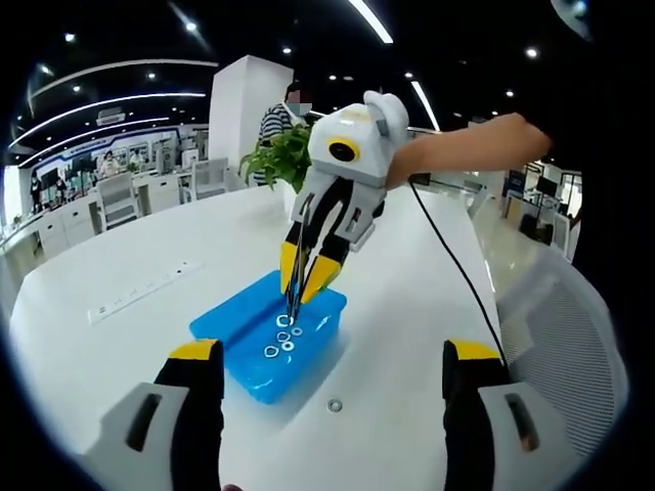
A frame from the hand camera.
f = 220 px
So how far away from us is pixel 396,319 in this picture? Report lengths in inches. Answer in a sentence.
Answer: I'd estimate 12.3 in.
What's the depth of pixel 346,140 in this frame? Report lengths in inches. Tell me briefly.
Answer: 6.2 in or so.
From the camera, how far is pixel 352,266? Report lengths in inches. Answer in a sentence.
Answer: I'd say 18.0 in.
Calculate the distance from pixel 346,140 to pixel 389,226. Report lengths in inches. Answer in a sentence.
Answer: That's roughly 23.3 in.
